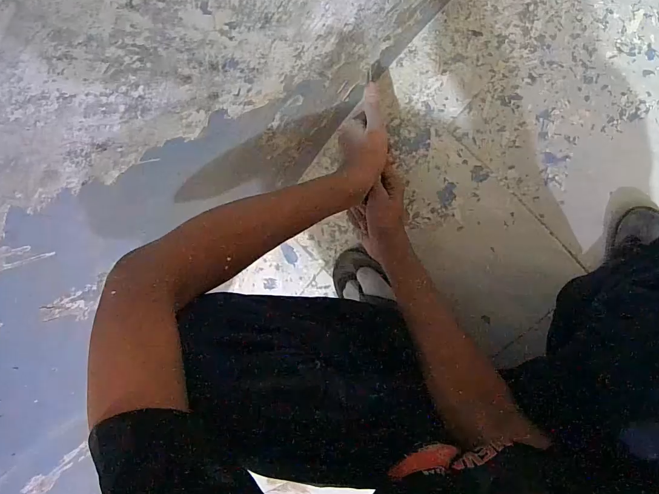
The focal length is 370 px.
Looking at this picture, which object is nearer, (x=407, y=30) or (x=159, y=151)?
(x=159, y=151)

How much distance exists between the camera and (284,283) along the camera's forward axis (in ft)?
2.242

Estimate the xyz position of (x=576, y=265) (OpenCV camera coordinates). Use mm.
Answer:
(344, 30, 442)

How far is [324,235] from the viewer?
0.619m

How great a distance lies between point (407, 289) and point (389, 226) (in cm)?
7.7

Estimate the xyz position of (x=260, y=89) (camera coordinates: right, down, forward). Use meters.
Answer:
(-0.073, -0.150, 0.337)

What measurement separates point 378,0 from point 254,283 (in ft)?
1.789

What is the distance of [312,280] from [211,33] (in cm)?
47.5

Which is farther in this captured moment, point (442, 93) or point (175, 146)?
point (442, 93)

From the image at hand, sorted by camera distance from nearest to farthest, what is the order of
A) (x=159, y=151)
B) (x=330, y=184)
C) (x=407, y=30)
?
1. (x=159, y=151)
2. (x=330, y=184)
3. (x=407, y=30)

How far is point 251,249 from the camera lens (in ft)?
1.046

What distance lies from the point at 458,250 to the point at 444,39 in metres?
0.309

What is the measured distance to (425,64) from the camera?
1.536 feet

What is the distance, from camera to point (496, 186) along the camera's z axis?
470 mm

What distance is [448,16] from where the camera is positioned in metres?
0.432

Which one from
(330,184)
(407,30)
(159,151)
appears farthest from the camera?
(407,30)

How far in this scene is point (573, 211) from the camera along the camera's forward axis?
425 millimetres

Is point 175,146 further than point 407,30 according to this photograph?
No

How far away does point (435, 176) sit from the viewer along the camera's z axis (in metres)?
0.506

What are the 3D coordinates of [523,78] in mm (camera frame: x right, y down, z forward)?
(250, -227, 411)

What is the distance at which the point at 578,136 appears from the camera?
0.398 m

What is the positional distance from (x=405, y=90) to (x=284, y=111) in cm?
19.4

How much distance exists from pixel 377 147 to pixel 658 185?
1.289 feet
